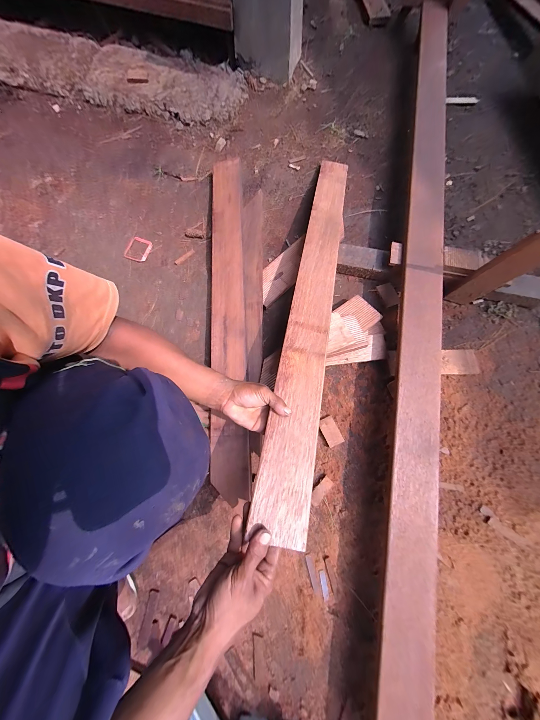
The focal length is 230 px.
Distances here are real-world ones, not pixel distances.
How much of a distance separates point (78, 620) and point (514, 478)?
0.799 metres

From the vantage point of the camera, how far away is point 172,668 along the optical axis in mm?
252

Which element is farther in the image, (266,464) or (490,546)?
(490,546)

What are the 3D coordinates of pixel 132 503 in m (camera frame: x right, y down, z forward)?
(-0.084, 0.087, 0.143)

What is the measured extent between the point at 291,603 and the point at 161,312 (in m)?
0.717

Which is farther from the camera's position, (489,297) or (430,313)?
(489,297)

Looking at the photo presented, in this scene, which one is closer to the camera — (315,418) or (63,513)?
(63,513)

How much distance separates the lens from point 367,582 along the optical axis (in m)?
0.471

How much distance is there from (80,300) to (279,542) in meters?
0.400

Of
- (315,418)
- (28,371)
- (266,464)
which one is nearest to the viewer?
(28,371)

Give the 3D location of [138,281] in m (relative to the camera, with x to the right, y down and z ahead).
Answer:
(-0.374, -0.223, 0.667)

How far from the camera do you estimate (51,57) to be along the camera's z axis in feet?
2.809

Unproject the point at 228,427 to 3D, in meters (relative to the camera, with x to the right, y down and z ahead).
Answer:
(-0.090, 0.148, 0.513)

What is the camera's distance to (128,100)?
835mm

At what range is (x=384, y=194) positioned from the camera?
0.731 meters

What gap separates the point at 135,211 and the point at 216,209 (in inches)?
11.39

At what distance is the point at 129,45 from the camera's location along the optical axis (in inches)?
34.66

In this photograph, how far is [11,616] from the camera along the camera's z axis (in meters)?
0.220

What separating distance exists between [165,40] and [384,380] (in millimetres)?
1403

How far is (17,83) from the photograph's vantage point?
86.3 cm

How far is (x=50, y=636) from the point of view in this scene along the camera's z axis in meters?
0.222

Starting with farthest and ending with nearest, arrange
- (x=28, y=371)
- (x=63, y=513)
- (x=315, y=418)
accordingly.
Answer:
(x=315, y=418) > (x=28, y=371) > (x=63, y=513)

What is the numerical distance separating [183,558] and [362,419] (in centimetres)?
48.9
